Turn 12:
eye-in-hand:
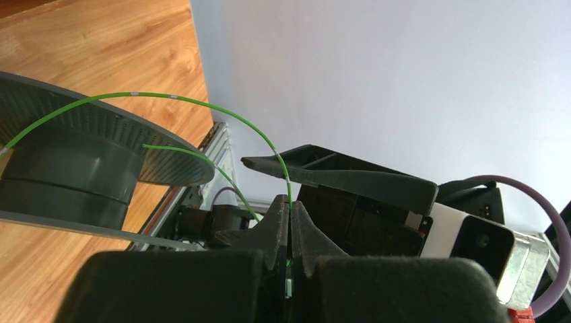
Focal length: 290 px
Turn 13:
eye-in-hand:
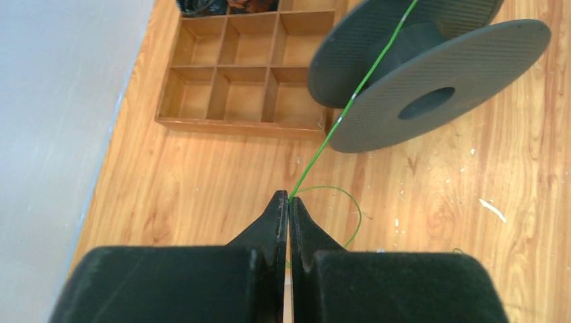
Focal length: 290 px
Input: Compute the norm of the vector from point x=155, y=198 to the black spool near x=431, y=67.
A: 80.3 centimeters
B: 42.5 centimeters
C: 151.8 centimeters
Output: B: 42.5 centimeters
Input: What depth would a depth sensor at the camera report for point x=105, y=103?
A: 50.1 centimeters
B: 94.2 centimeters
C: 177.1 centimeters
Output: A: 50.1 centimeters
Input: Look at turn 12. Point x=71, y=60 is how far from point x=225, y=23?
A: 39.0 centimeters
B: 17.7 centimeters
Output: A: 39.0 centimeters
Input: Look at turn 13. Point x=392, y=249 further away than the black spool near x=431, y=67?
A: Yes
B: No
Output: A: Yes
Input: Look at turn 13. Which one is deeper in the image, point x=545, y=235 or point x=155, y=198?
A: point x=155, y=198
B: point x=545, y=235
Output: A: point x=155, y=198
